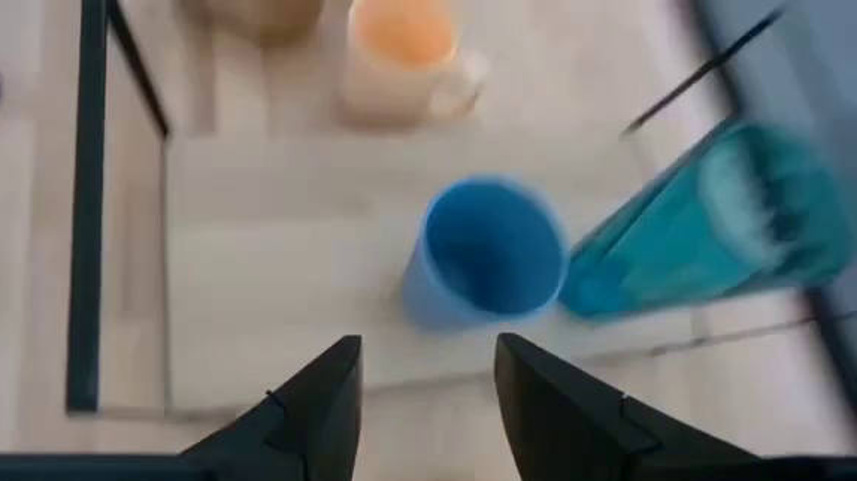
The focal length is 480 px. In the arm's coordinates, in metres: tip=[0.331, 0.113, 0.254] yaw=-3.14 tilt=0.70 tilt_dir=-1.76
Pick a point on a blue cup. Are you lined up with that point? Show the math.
Blue cup: pixel (484, 277)
Going straight down, the gripper lands at: (341, 410)
Gap right in the image ≈ 0.091 m
Gap up in the image ≈ 0.086 m
Image right, in the arm's axes = (cos(yaw), sin(yaw)) = (cos(-3.14), sin(-3.14)) = (-1.000, -0.002)
Image up, in the arm's axes = (-sin(yaw), cos(yaw)) = (0.002, -1.000)
Move = gap right × image right + gap up × image up = 0.091 × (-1.000, -0.002) + 0.086 × (0.002, -1.000) = (-0.091, -0.086) m
Target = tip + move = (0.331, 0.113) + (-0.091, -0.086) = (0.240, 0.027) m
Distance to move = √((-0.091)² + (-0.086)²) = 0.125 m
Lined up (within 0.02 m)? 0.125 ≥ 0.02, so no
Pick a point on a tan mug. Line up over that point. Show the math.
Tan mug: pixel (414, 79)
Going straight down, the gripper lands at: (341, 410)
Gap right in the image ≈ 0.041 m
Gap up in the image ≈ 0.234 m
Image right, in the arm's axes = (cos(yaw), sin(yaw)) = (cos(-3.14), sin(-3.14)) = (-1.000, -0.002)
Image up, in the arm's axes = (-sin(yaw), cos(yaw)) = (0.002, -1.000)
Move = gap right × image right + gap up × image up = 0.041 × (-1.000, -0.002) + 0.234 × (0.002, -1.000) = (-0.041, -0.234) m
Target = tip + move = (0.331, 0.113) + (-0.041, -0.234) = (0.290, -0.121) m
Distance to move = √((-0.041)² + (-0.234)²) = 0.238 m
Lined up already (within 0.02 m)? 0.238 ≥ 0.02, so no
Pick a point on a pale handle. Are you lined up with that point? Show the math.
Pale handle: pixel (457, 91)
Going straight down, the gripper lands at: (341, 410)
Gap right in the image ≈ 0.086 m
Gap up in the image ≈ 0.257 m
Image right, in the arm's axes = (cos(yaw), sin(yaw)) = (cos(-3.14), sin(-3.14)) = (-1.000, -0.002)
Image up, in the arm's axes = (-sin(yaw), cos(yaw)) = (0.002, -1.000)
Move = gap right × image right + gap up × image up = 0.086 × (-1.000, -0.002) + 0.257 × (0.002, -1.000) = (-0.085, -0.257) m
Target = tip + move = (0.331, 0.113) + (-0.085, -0.257) = (0.246, -0.144) m
Distance to move = √((-0.085)² + (-0.257)²) = 0.271 m
Lined up (within 0.02 m)? 0.271 ≥ 0.02, so no
